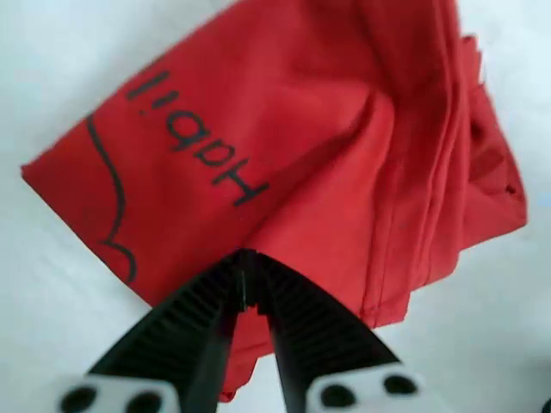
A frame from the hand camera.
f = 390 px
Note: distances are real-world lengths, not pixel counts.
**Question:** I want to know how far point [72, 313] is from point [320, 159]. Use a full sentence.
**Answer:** distance from point [72, 313] to point [320, 159] is roughly 15.4 centimeters

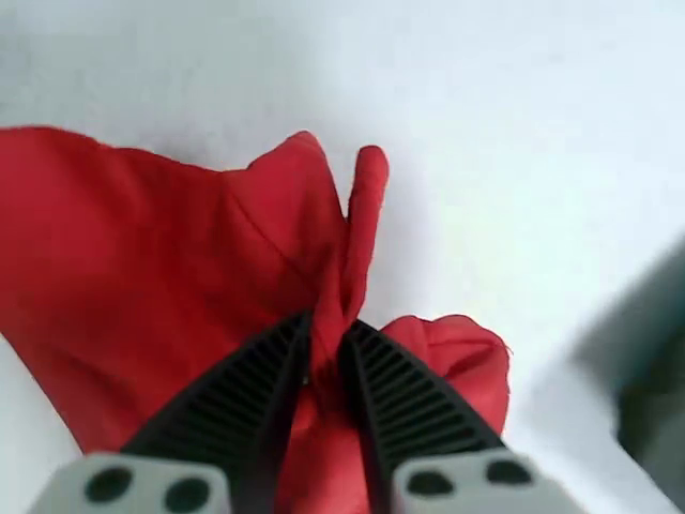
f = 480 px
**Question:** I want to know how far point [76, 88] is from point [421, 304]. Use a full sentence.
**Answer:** distance from point [76, 88] to point [421, 304] is roughly 18.3 centimeters

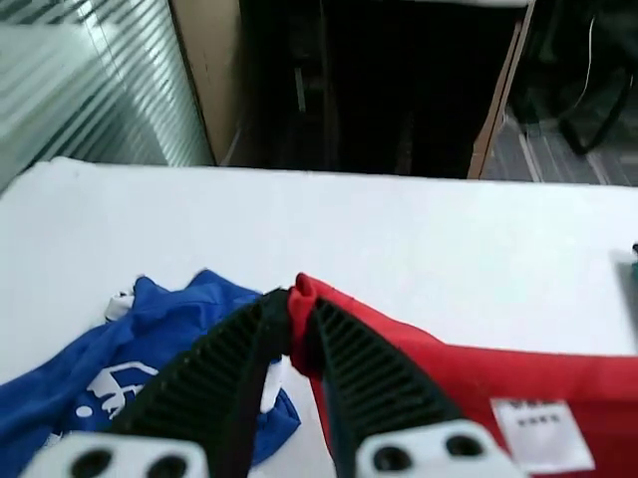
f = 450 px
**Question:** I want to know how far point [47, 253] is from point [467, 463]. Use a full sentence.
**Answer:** distance from point [47, 253] to point [467, 463] is roughly 58.9 centimeters

